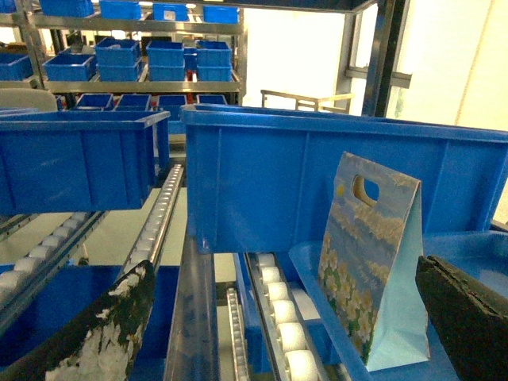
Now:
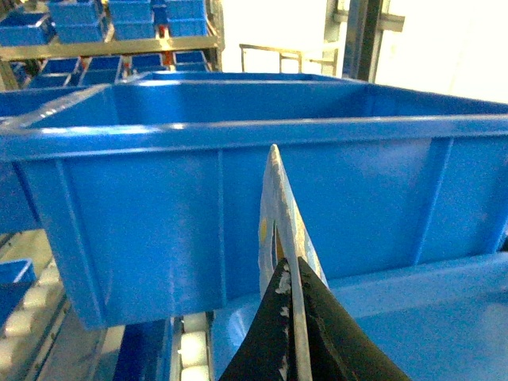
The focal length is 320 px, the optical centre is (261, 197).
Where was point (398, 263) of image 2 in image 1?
hidden
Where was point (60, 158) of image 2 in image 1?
[222, 126]
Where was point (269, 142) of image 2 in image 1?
[340, 131]
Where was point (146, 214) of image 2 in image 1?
[258, 170]
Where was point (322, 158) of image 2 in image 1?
[367, 145]
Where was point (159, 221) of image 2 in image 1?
[264, 176]
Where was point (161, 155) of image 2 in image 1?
[274, 132]
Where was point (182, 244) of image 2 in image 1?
[275, 194]
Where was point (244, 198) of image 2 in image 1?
[317, 166]
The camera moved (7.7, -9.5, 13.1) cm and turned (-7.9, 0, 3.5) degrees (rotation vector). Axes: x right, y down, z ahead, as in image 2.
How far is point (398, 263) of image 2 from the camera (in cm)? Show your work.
Same point in image 1: hidden, so can't triangulate
Estimated depth ≈ 32.7 cm
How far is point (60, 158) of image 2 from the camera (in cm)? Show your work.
Same point in image 1: (222, 126)
Lens distortion: small
With the camera's turn undone = (222, 126) rotated by (7.9, 0, -3.5) degrees = (215, 81)
Shift in x = 215 − 60 = 155 px
Pixels from centre = 215 − 261 = -46 px
Depth = (focal length × move right − pixels from centre × move ahead) / shift = (320 × 7.7 − (-46) × 13.1) / 155 = (2464 − (-602.6)) / 155 = 3066.6 / 155 = 19.8 cm
